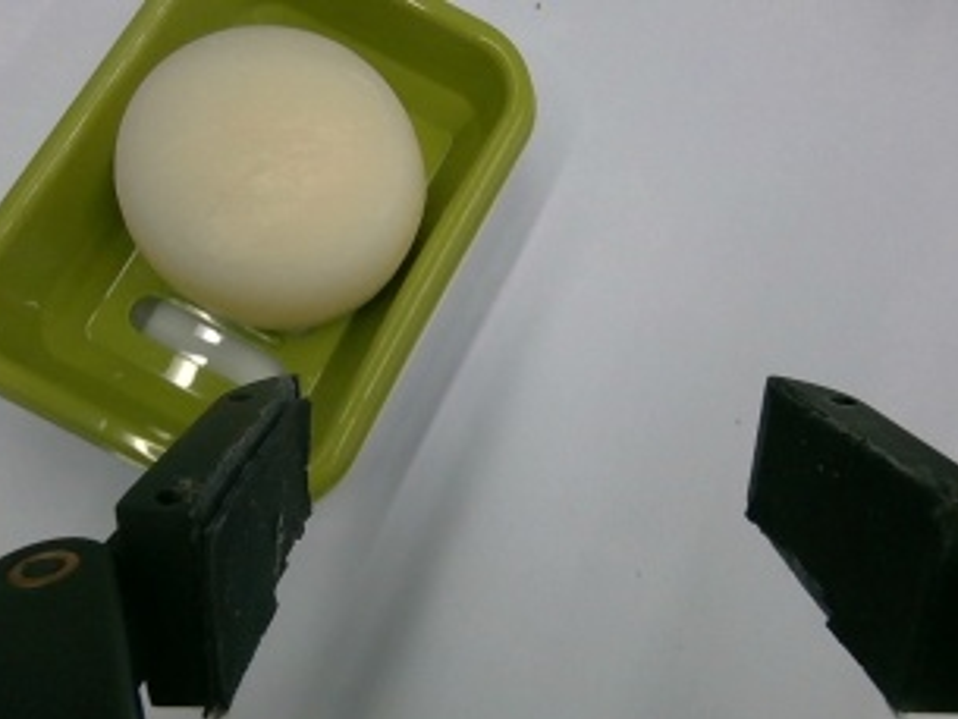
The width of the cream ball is 6 centimeters.
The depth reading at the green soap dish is 16 centimeters.
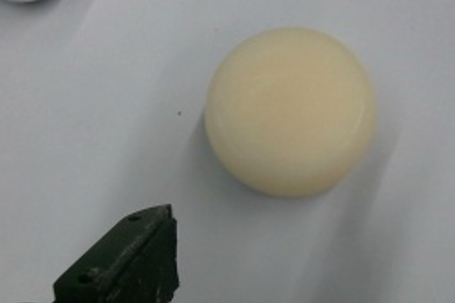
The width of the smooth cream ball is 7 centimeters.
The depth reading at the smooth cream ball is 15 centimeters.
